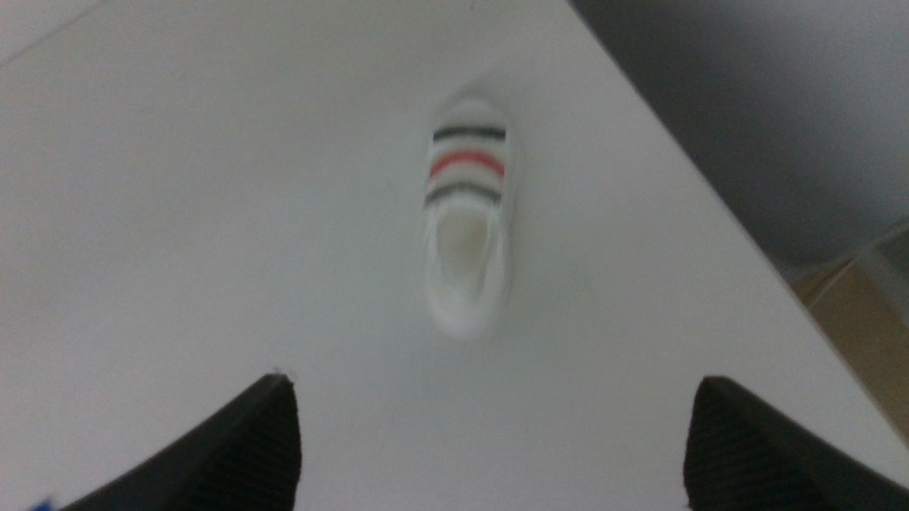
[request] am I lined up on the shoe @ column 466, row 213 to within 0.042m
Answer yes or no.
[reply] Yes
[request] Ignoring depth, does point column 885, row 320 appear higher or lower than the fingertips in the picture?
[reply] Higher
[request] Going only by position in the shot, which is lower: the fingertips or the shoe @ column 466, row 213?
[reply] The fingertips
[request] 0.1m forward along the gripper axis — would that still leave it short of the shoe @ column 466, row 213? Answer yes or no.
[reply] Yes
